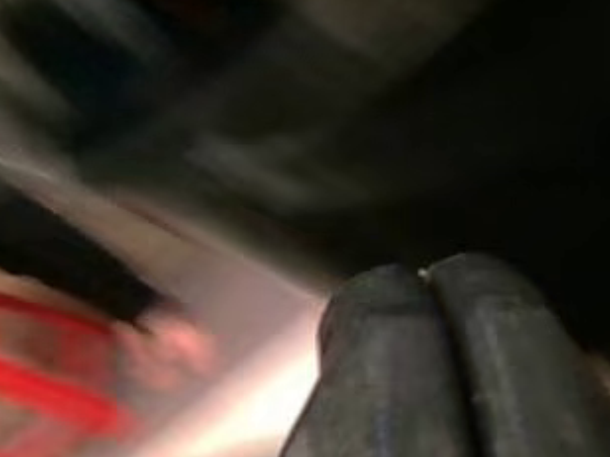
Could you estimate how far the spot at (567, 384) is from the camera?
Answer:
0.064m
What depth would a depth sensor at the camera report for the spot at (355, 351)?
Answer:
0.070m
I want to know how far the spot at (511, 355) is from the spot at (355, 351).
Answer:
0.014m
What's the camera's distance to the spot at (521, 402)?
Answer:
0.062m
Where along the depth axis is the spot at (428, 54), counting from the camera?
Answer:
0.262m
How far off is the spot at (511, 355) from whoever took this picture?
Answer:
0.067m
